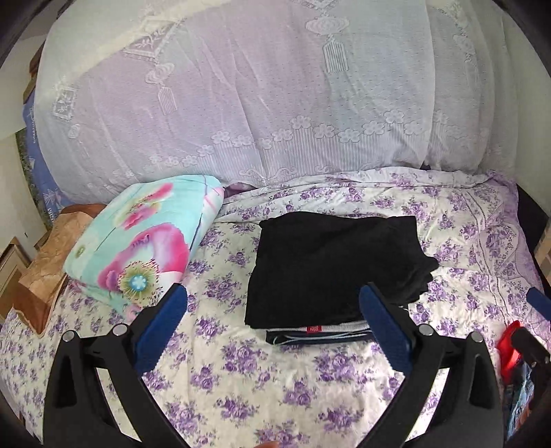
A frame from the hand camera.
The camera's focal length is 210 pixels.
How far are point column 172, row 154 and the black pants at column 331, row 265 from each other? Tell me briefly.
It comes to 53.5 centimeters.
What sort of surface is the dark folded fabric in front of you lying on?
A bed with a floral sheet
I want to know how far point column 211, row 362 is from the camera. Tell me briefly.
Around 30.0 centimeters.
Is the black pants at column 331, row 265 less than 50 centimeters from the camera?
Yes
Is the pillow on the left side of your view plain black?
No, it's light turquoise with pink flowers.
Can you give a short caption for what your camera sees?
Two gripper fingers reach toward folded black fabric on a bed, with a floral pillow nearby.
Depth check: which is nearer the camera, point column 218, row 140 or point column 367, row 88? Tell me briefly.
Point column 367, row 88, by the look of it.
